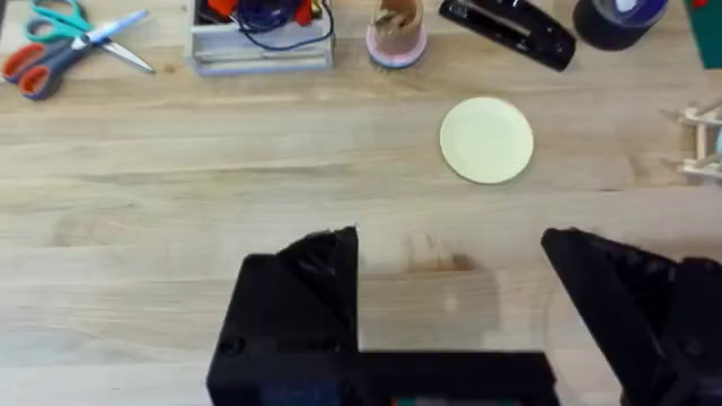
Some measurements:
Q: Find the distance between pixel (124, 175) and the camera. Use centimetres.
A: 52.4
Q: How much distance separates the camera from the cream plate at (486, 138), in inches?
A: 20.3
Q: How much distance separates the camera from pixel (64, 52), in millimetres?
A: 555
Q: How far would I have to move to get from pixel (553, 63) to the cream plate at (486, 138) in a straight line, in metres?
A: 0.137
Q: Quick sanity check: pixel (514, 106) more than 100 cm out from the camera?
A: nope
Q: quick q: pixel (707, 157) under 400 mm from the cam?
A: nope
